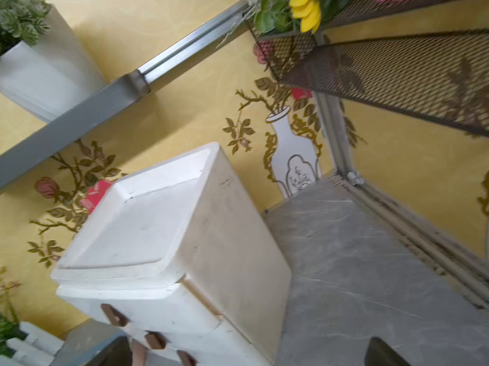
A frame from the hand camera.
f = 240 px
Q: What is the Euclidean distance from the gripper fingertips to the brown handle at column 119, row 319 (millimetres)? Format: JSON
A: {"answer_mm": 287}
